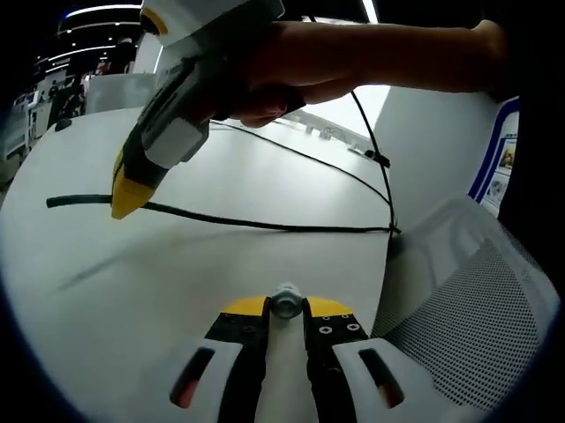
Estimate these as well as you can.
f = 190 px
What is the distance between the camera and the point at (192,361)? Report lengths in cm. Roughly is fine. Just the number.
=> 4
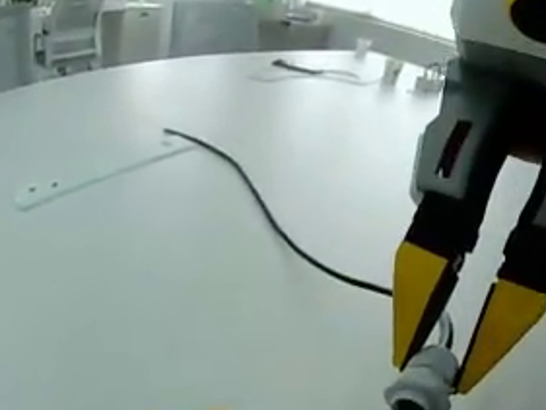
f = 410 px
What is the distance between the camera and the gland at (418,393)? Report lengths in cm. Roughly is fine. Just the number.
=> 12
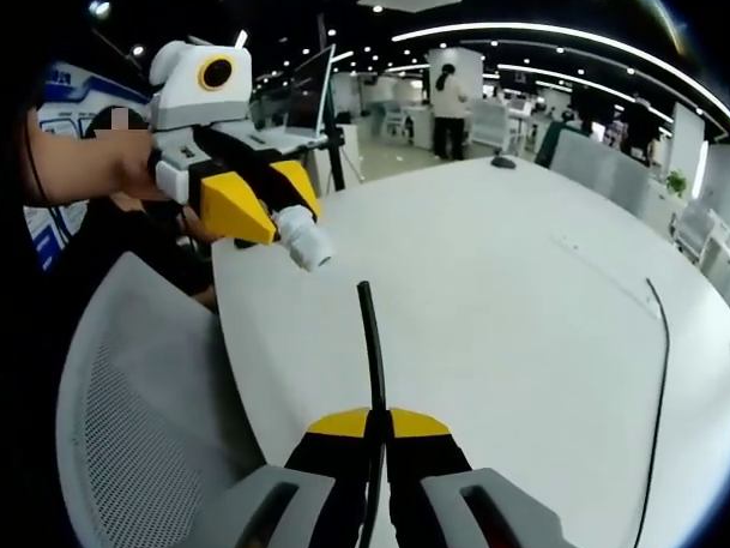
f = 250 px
What is the distance between the camera and the point at (370,138)? Report lengths in cm. Roughly is fine. Just the number.
=> 446
